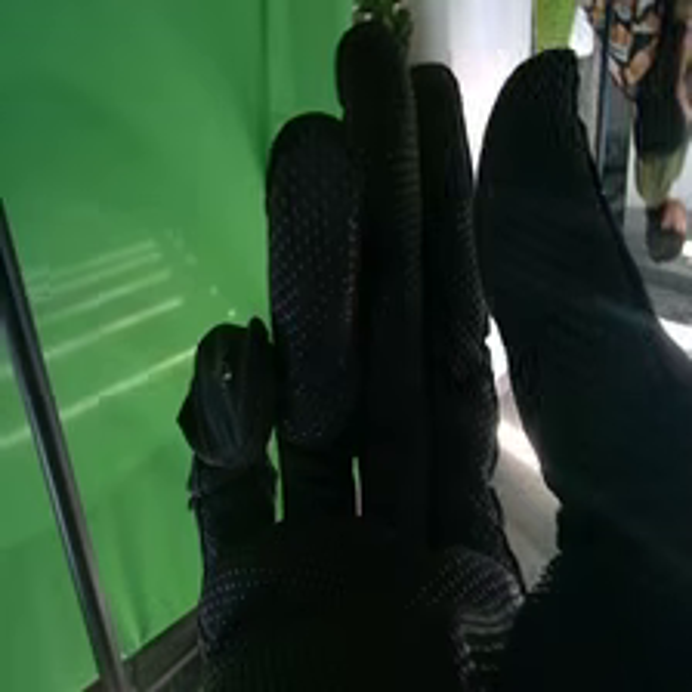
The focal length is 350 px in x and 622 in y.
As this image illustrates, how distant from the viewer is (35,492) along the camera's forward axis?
0.891 meters

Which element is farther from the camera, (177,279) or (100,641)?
(177,279)

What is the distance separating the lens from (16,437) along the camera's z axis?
2.820 feet

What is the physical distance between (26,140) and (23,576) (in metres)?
0.617

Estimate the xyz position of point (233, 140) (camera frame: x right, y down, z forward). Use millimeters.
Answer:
(-363, -356, 1086)

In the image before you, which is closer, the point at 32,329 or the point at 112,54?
the point at 32,329

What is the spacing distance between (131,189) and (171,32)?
0.267 metres

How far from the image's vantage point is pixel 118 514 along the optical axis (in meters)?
1.013

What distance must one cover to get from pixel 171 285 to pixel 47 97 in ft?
1.190

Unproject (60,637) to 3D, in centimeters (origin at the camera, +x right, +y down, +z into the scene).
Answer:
(-80.1, 46.0, 95.9)

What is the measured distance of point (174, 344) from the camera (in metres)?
1.046

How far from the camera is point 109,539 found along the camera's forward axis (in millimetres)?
1006

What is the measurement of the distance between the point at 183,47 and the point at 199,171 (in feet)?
0.624

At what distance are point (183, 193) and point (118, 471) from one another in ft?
1.607

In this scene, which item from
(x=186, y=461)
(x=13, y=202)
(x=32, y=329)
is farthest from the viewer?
(x=186, y=461)

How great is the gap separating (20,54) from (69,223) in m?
0.220

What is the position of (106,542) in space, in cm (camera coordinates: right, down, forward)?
(-70.3, 32.4, 100.1)

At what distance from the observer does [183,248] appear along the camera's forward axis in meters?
1.032

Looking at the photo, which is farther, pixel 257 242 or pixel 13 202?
pixel 257 242

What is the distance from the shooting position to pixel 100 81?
2.851 ft

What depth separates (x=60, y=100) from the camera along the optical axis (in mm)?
832

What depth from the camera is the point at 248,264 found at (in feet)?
3.811

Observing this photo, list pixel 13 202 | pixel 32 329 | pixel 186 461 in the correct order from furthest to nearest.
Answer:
pixel 186 461 → pixel 13 202 → pixel 32 329
